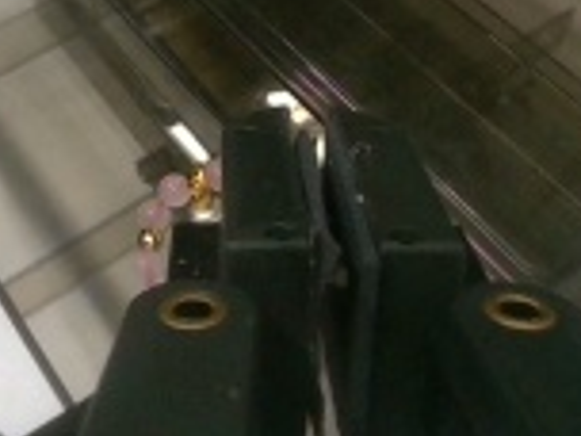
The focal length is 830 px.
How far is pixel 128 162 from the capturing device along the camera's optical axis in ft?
0.99

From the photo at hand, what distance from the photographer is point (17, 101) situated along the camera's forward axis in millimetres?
315

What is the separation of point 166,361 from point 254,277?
0.64 inches

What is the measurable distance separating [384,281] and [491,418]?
0.054 feet

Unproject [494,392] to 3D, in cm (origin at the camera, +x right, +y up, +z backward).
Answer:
(1.5, -1.3, -6.6)

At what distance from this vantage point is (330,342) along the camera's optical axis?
8.7 centimetres

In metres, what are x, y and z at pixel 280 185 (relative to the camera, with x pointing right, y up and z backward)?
(-0.001, 0.004, -0.090)

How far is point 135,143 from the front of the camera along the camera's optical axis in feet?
1.00

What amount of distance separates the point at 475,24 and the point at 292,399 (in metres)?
0.23

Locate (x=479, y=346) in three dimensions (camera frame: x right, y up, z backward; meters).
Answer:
(0.015, -0.010, -0.069)

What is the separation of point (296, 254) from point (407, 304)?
0.037ft

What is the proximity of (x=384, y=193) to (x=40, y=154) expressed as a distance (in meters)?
0.24

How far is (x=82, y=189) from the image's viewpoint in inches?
11.61

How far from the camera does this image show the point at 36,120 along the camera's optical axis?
12.22 inches

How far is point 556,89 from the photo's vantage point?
0.28 m

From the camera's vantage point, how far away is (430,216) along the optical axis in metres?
0.08

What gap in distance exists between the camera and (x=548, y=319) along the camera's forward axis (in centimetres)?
7.4
